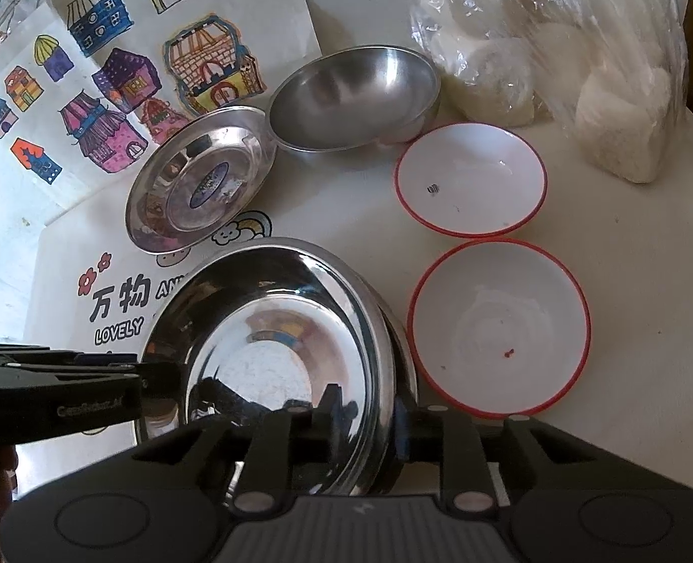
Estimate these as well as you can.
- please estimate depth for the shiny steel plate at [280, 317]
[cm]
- ~18.3 cm
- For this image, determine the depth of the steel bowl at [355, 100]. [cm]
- ~27.8 cm
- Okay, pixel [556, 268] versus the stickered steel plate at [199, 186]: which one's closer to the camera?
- pixel [556, 268]
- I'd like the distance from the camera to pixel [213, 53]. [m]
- ~0.271 m
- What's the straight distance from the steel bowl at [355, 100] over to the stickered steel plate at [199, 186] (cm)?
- ~16.6 cm
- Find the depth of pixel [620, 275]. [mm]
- ~208 mm
